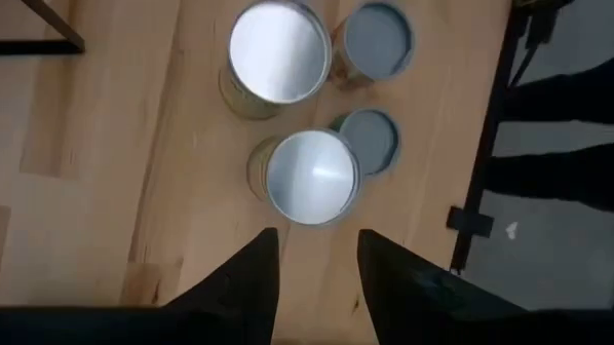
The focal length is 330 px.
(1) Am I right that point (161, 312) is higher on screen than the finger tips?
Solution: No.
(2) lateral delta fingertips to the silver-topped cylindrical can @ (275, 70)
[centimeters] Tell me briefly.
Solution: 2.2cm left or so.
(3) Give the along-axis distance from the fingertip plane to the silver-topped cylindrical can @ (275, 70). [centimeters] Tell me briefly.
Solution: 13.1cm.
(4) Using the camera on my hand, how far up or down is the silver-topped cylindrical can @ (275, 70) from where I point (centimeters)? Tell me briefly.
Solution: Roughly 5.4cm up.
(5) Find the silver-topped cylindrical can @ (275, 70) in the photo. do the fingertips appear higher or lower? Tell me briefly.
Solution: The fingertips are lower in the photo.
